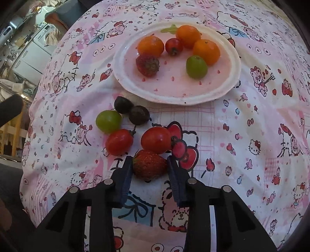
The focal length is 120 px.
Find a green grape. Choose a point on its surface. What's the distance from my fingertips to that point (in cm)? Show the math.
Where the fingertips would meet: at (151, 161), depth ≈ 12.9 cm
Green grape: at (109, 121), depth ≈ 13.8 cm
Forward = object depth - fingertip depth = 13.8 - 12.9 = 0.9 cm
Right of the fingertips ≈ -5.1 cm
Down from the fingertips ≈ -4.6 cm
Distance = √(forward² + right² + down²) = √(0.9² + (-5.1)² + (-4.6)²) = 6.9 cm
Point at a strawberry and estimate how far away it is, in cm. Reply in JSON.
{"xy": [149, 164], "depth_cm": 10.4}
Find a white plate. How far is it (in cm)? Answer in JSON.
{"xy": [228, 87], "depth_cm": 11.4}
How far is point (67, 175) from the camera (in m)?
0.137
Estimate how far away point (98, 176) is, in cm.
12.6
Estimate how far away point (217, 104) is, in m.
0.127
